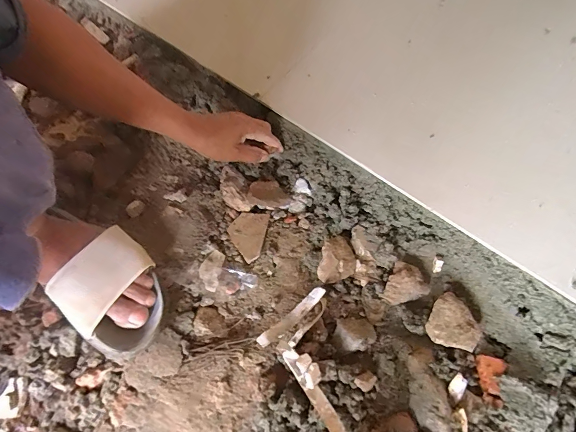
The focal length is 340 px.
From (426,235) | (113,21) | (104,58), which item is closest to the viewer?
(104,58)

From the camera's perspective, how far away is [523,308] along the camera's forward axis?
1.351 feet

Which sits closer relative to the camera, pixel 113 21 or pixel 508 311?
pixel 508 311

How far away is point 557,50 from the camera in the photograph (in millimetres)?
539

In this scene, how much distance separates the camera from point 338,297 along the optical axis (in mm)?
473

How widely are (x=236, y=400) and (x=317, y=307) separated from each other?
14.7 cm

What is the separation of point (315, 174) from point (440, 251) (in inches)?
8.31

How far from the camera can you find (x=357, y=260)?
477 mm

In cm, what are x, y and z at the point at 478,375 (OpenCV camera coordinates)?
(23.9, 20.0, 41.2)

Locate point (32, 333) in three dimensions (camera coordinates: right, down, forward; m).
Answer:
(-0.328, 0.152, 0.482)

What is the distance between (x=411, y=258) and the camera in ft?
1.566

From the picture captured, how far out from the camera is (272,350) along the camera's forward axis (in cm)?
44.2

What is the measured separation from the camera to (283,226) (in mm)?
512

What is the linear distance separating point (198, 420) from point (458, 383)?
1.021ft

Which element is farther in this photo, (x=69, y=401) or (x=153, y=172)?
(x=153, y=172)

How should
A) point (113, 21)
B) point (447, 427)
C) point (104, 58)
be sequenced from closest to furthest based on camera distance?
point (447, 427)
point (104, 58)
point (113, 21)

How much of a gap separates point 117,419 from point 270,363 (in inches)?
7.65

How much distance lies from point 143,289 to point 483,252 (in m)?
0.444

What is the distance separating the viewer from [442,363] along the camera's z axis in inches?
15.87

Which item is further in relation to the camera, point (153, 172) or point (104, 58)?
point (153, 172)

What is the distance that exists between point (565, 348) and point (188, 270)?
1.618ft

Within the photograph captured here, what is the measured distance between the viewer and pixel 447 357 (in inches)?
16.28

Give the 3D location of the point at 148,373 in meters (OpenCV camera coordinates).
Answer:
(-0.169, 0.194, 0.444)
